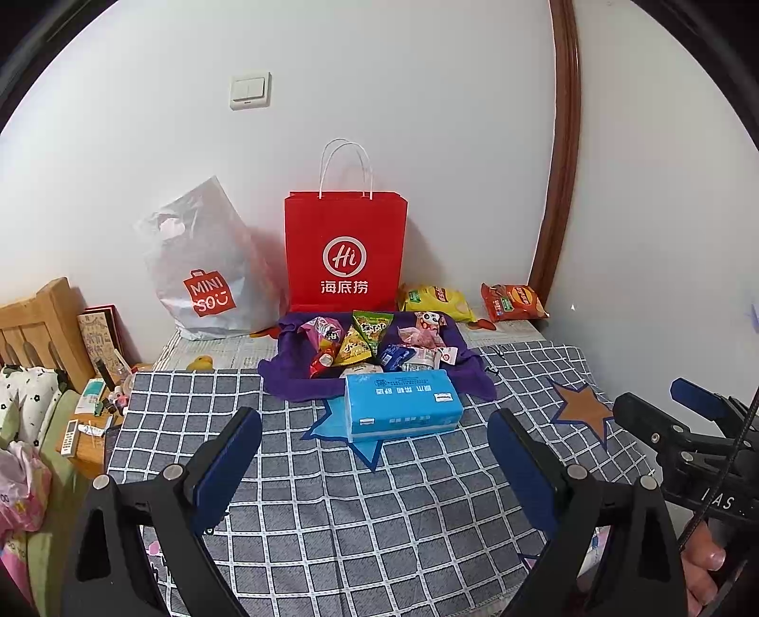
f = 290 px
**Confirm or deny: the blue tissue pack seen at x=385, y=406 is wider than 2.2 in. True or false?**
true

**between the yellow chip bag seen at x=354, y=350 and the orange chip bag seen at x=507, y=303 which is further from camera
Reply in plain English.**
The orange chip bag is more distant.

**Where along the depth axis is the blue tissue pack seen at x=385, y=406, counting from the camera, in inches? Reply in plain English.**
Around 14.7 in.

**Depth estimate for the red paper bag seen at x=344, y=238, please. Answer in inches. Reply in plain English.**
About 21.0 in.

